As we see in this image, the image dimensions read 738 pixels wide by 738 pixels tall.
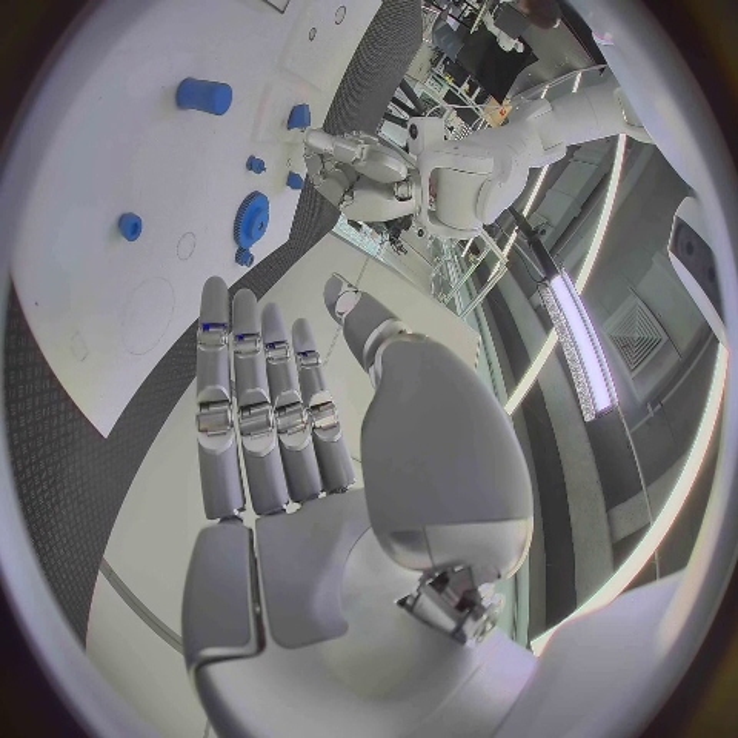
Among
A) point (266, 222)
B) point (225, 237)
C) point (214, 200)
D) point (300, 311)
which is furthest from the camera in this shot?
point (300, 311)

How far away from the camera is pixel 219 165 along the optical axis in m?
0.132

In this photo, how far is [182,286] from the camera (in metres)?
0.166

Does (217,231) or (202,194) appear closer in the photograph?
(202,194)

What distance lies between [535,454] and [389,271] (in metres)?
2.164

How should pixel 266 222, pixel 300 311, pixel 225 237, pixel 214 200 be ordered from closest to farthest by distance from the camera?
pixel 214 200
pixel 225 237
pixel 266 222
pixel 300 311

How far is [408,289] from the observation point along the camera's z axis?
57.17 inches

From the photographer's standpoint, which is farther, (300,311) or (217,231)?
(300,311)

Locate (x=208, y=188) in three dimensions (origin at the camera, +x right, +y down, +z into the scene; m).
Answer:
(-0.144, -0.136, 0.135)

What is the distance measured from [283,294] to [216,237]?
1188 millimetres

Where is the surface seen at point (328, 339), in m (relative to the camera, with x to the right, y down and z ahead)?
(-0.218, -0.160, 1.348)

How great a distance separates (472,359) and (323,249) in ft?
4.224

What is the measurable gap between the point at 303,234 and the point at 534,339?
8.576 feet

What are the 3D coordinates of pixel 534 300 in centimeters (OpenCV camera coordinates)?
(213.9, -68.5, 200.2)

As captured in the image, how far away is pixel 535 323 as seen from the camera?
1944mm

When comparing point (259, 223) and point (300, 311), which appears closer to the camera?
point (259, 223)

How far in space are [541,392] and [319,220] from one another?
2649 mm

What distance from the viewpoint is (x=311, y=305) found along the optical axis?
134.1 cm

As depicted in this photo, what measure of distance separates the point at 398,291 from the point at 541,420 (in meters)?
1.968

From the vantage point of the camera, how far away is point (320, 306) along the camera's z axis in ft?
4.372

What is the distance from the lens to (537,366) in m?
1.251

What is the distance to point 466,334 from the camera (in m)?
1.507

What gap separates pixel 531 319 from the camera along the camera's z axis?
2.019m
